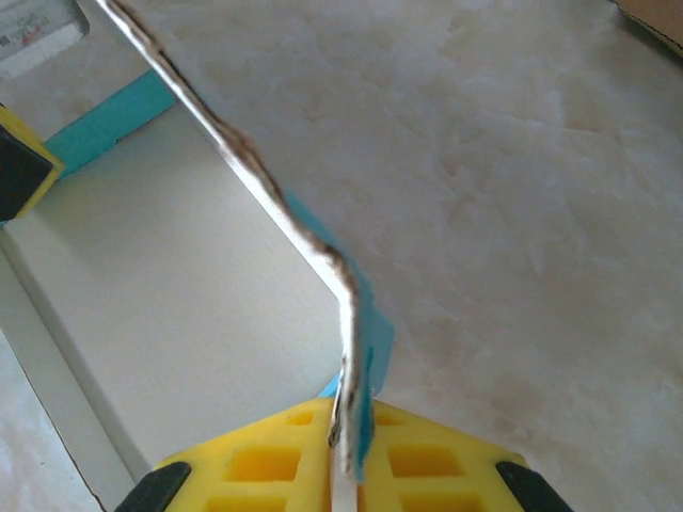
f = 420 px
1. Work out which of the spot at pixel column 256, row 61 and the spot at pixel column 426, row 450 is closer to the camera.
The spot at pixel column 426, row 450.
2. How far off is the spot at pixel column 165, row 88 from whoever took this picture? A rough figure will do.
25 centimeters.
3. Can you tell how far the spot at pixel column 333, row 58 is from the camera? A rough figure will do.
26 centimeters.
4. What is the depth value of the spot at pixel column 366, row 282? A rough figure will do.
22 centimeters.
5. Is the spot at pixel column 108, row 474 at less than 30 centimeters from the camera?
Yes.
